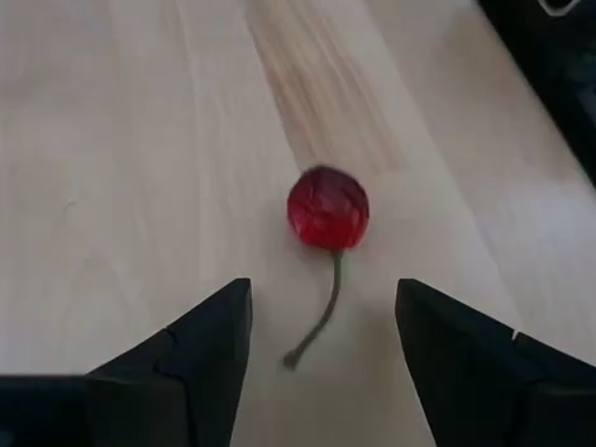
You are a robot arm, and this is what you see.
| point [482, 31] depth value | 6.8 in |
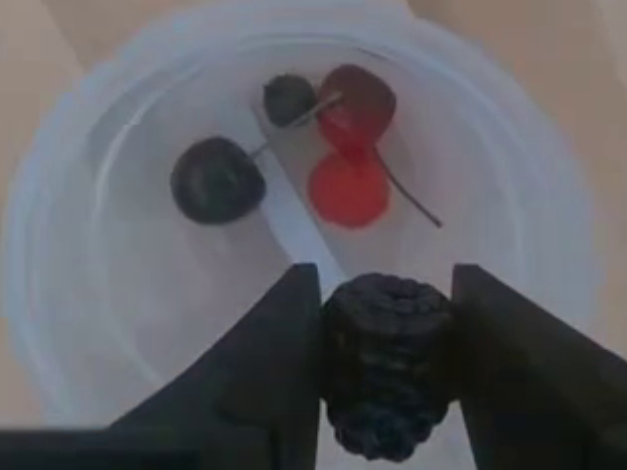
| point [286, 19] depth value | 7.2 in |
